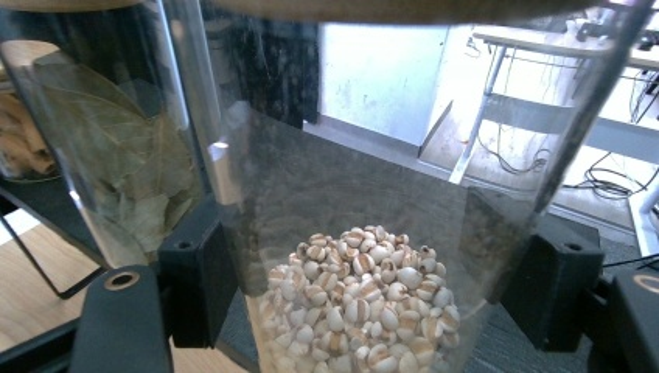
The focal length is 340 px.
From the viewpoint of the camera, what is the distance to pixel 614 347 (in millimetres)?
62

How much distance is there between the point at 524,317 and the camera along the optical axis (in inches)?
3.08

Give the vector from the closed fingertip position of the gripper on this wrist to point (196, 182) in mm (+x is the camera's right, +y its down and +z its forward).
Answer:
(-84, -11, 81)

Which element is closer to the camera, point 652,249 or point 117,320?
point 117,320

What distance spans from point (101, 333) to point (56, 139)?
0.137m

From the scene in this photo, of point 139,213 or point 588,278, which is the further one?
point 139,213

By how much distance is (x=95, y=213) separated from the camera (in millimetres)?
175

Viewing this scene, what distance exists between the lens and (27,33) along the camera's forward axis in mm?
124

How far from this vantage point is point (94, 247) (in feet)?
0.681

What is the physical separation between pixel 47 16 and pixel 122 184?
76 mm

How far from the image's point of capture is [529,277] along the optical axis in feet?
0.247

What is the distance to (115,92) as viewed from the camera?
0.494ft

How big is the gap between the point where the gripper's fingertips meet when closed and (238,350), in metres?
0.101

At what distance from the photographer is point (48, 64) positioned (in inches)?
5.22

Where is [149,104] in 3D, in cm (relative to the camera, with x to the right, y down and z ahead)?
(-8.5, -3.9, 16.1)

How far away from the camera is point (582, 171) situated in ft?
5.960

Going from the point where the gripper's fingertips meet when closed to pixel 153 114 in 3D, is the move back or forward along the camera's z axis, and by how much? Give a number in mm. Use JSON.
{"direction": "forward", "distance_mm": 51}

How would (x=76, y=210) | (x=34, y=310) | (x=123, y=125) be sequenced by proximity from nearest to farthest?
(x=123, y=125)
(x=76, y=210)
(x=34, y=310)

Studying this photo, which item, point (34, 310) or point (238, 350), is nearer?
point (238, 350)

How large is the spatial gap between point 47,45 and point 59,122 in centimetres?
3.2

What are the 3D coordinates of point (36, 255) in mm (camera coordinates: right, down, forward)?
(-403, 95, 462)

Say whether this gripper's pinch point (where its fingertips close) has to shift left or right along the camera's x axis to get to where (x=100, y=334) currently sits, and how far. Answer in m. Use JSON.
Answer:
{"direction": "left", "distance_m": 0.044}

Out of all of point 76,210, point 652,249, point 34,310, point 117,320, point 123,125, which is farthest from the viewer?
point 652,249

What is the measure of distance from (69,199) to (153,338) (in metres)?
0.248

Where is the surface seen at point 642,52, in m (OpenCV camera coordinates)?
(0.972, -0.417, 1.037)

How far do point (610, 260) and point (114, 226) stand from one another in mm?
1698
